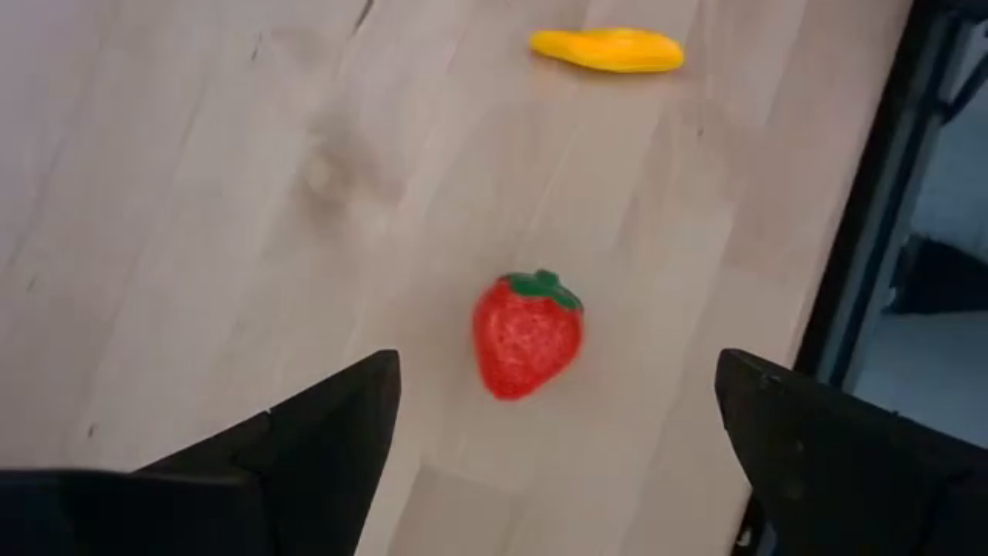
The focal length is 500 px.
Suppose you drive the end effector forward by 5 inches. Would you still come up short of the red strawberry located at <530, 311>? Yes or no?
No.
